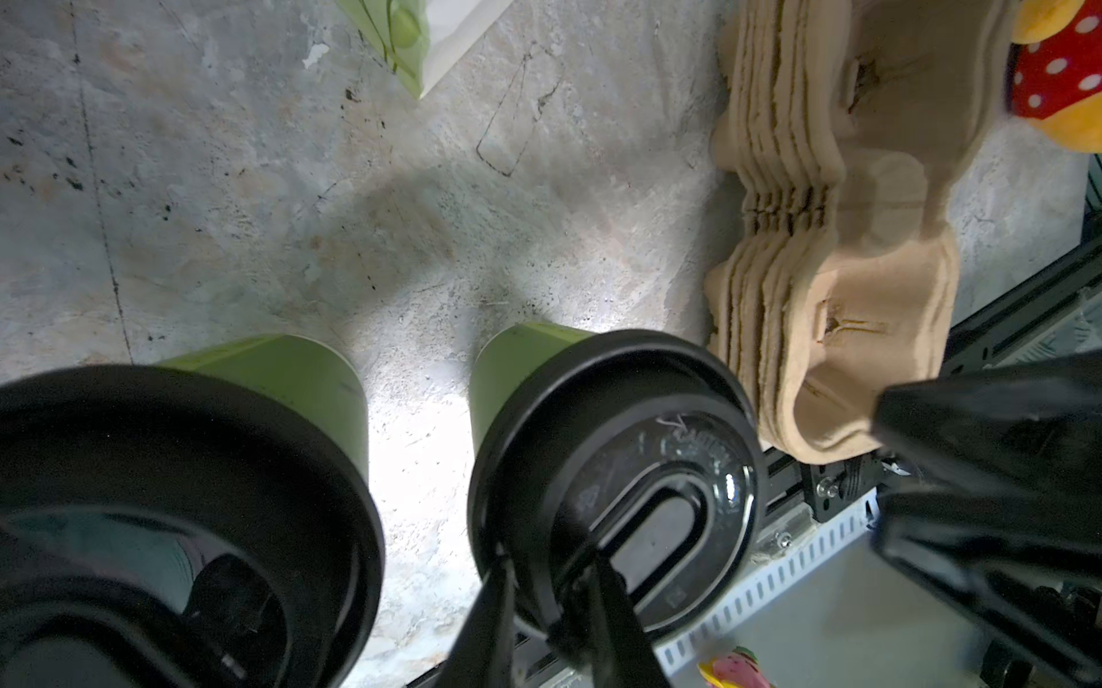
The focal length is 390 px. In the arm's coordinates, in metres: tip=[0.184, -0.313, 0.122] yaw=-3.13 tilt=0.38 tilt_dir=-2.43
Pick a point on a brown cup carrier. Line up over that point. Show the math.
Brown cup carrier: pixel (866, 87)
Spot straight below the gripper: (539, 577)
Offset right in the picture ≈ 0.187 m
Offset up in the picture ≈ 0.146 m
Picture right, in the arm's axes = (cos(yaw), sin(yaw)) = (cos(-3.13), sin(-3.13)) = (-1.000, -0.012)
Picture up, in the arm's axes = (-sin(yaw), cos(yaw)) = (0.012, -1.000)
Move = offset right × picture right + offset up × picture up = 0.187 × (-1.000, -0.012) + 0.146 × (0.012, -1.000) = (-0.185, -0.148) m
Target = tip + move = (0.184, -0.313) + (-0.185, -0.148) = (-0.001, -0.461) m
Distance to move = √((-0.185)² + (-0.148)²) = 0.237 m
Lined up already (within 0.02 m)? 0.237 ≥ 0.02, so no
